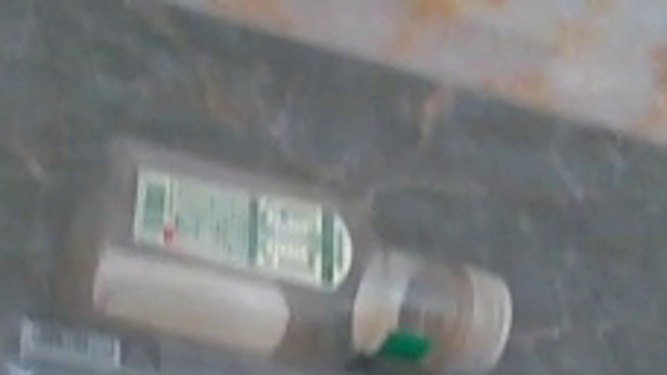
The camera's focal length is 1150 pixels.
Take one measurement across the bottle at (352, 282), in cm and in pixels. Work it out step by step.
Actual size ≈ 16.3 cm
Opposite edges: (75, 223), (510, 316)
Size in the image = √((510 - 75)² + (316 - 223)²) = 445 px
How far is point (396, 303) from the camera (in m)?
0.413
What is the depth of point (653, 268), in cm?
53.1
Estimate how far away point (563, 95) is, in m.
0.561
